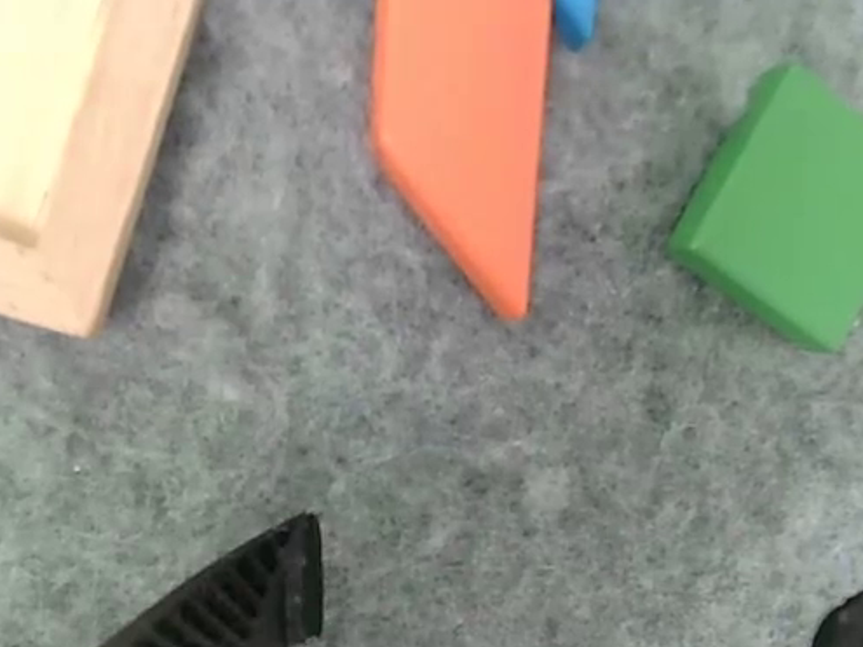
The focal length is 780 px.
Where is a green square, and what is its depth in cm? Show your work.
Position in the image: (799, 206)
Opposite edges: (745, 305), (857, 114)
Apparent size = √((857 - 745)² + (305 - 114)²) = 221 px
Actual size ≈ 3.6 cm
Depth = focal length × actual size / apparent size = 780 × 3.6 / 221 = 12.7 cm
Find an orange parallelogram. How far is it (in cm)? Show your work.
Position in the image: (466, 119)
Opposite edges: (373, 143), (541, 158)
Apparent size = √((541 - 373)² + (158 - 143)²) = 169 px
Actual size ≈ 2.6 cm
Depth = focal length × actual size / apparent size = 780 × 2.6 / 169 = 12.0 cm
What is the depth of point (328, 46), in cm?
11.9
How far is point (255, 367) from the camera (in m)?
0.123
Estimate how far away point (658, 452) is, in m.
0.143
